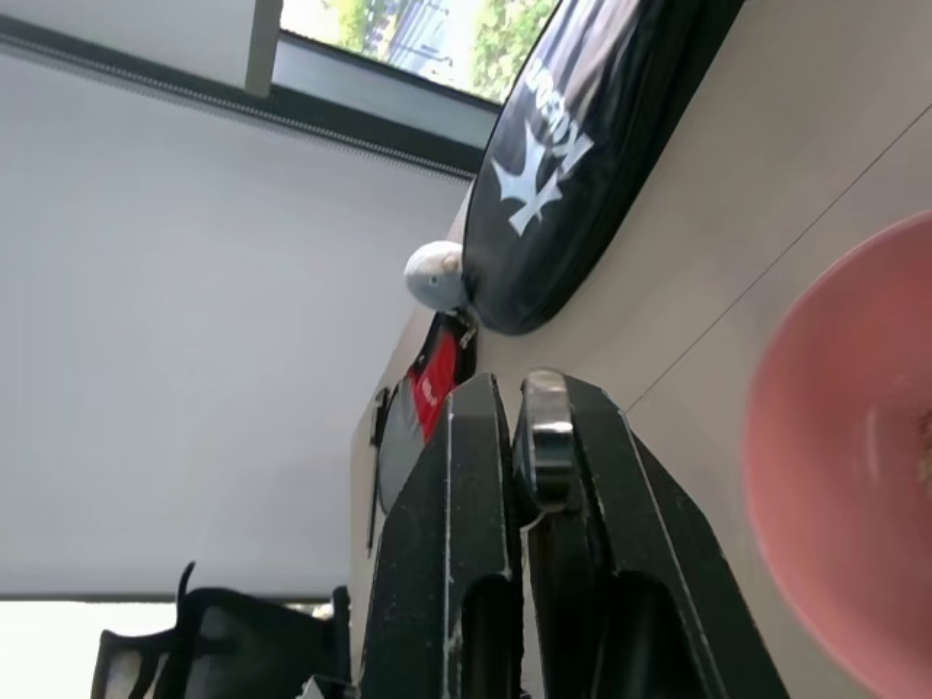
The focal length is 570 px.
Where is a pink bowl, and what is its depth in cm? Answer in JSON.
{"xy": [839, 404], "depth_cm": 18.8}
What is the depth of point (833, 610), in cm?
16.5
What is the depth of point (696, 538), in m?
0.062
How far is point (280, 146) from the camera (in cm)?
84.4
